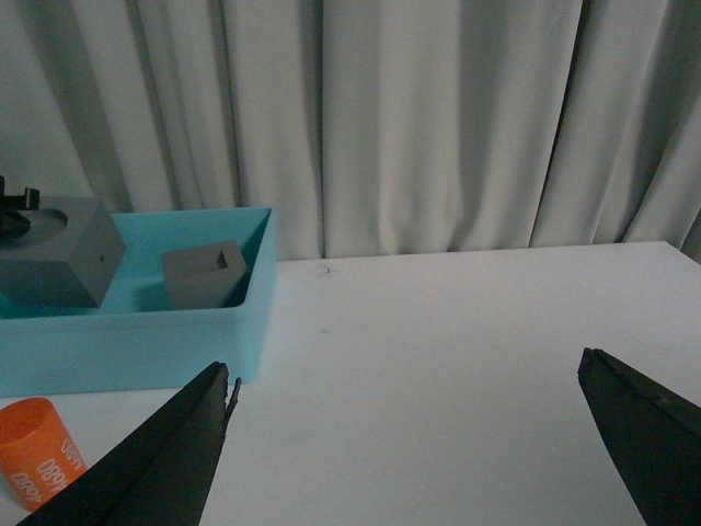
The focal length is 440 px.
the surface at x=203, y=52 depth (from camera) - 0.497 m.
nearest to cam (the surface at x=632, y=119|the surface at x=198, y=481) - The surface at x=198, y=481.
the surface at x=456, y=127 camera range - 0.579 m.
closer one (the surface at x=651, y=437, the surface at x=277, y=458) - The surface at x=651, y=437.
range the surface at x=268, y=287 to the surface at x=651, y=437 - 0.492 m.
distance between the surface at x=277, y=458 and the surface at x=198, y=481 - 0.321 m.
